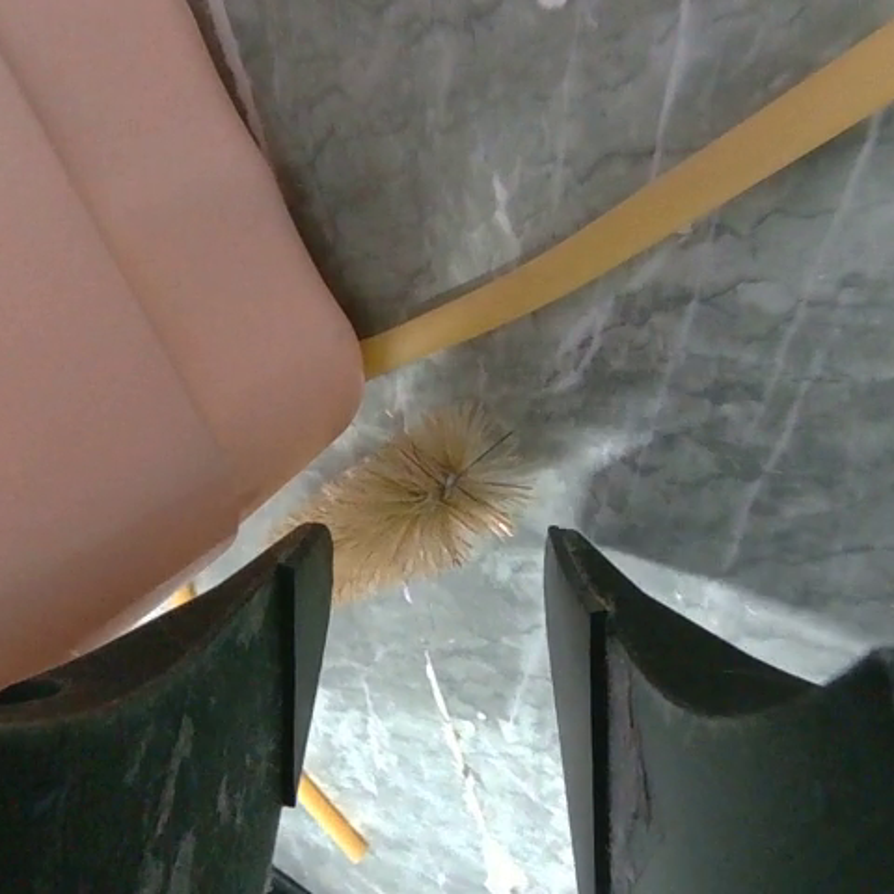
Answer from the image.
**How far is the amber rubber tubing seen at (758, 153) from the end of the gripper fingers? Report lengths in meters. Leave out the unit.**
0.085

